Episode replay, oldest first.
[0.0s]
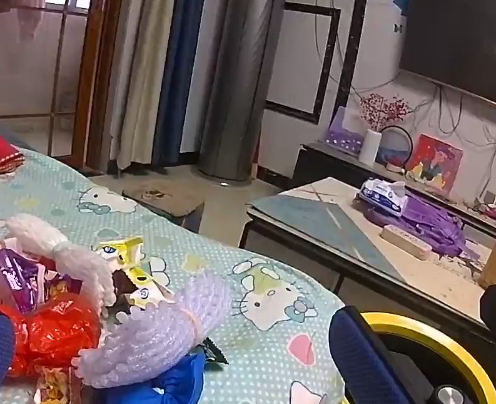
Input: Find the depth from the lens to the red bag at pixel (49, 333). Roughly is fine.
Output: 0.20 metres
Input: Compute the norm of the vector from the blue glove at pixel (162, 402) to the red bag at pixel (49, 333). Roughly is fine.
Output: 0.08 metres
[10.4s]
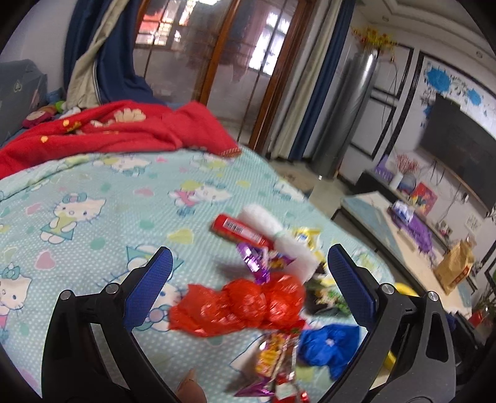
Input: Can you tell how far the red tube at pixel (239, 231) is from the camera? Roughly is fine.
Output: 0.26 metres
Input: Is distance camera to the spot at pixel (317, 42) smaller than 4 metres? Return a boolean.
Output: true
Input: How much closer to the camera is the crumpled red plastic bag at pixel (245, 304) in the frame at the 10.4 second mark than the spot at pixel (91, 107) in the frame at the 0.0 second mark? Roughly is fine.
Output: 1.97 metres
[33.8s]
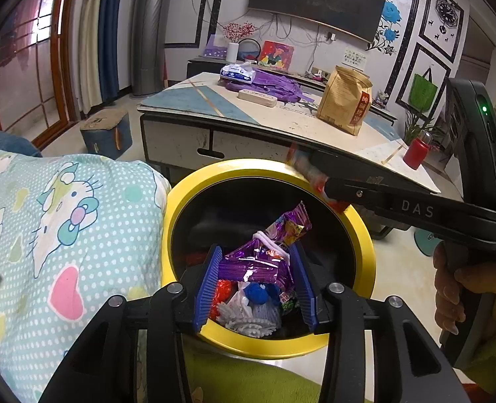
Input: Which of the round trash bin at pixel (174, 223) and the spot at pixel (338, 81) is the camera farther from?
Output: the spot at pixel (338, 81)
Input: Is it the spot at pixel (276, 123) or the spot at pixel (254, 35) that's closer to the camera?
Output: the spot at pixel (276, 123)
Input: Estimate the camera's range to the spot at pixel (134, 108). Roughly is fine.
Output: 1.57 metres
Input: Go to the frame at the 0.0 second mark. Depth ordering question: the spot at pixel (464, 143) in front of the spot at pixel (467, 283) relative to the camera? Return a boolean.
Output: false
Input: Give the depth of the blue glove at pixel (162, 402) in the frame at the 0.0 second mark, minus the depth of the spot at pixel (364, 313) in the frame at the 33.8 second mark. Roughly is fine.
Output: 0.14 metres
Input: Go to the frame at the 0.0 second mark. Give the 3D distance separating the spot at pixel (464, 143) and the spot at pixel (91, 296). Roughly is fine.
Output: 2.33 metres
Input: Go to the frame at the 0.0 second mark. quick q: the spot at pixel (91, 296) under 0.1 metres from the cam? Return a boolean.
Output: false
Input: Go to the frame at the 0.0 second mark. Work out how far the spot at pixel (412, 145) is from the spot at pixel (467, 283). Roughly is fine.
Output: 1.47 metres
